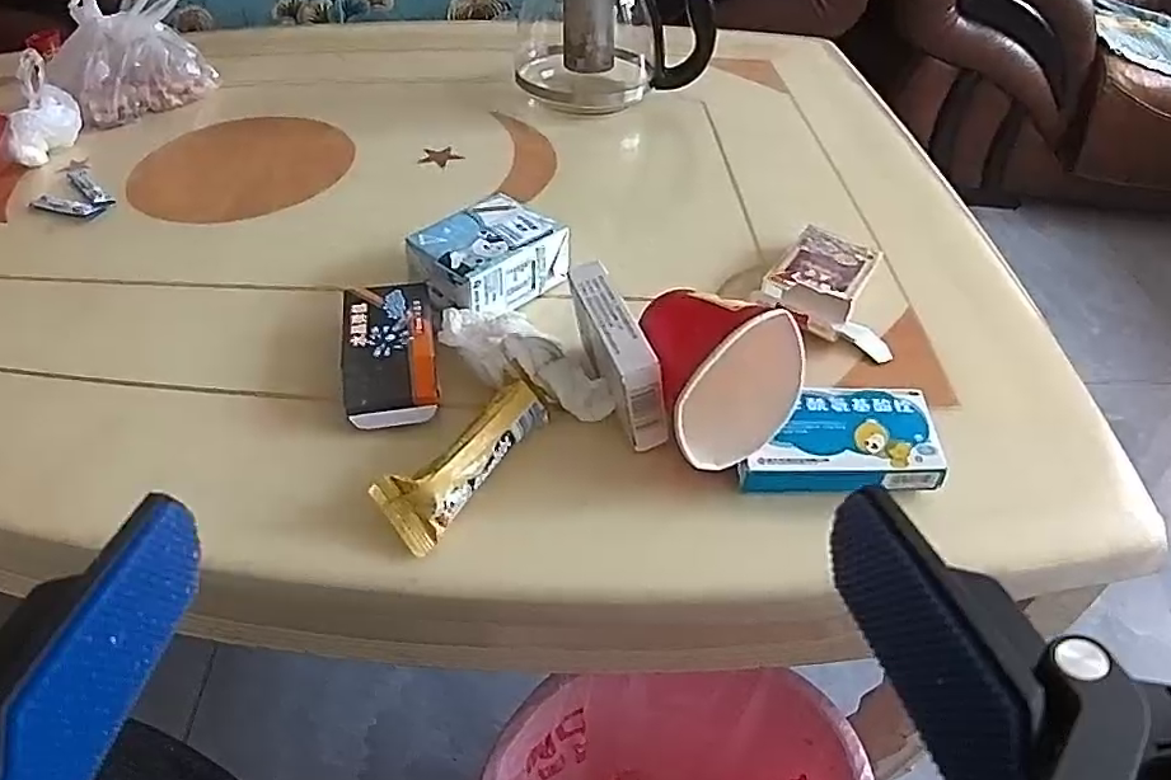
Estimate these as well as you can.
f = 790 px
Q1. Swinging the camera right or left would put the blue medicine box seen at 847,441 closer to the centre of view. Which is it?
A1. right

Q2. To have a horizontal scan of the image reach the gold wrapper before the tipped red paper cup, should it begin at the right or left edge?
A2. left

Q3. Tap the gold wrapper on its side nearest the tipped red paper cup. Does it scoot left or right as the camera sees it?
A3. left

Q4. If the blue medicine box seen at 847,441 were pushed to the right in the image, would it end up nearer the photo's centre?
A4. no

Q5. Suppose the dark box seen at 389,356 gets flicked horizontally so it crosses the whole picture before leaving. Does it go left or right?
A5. right

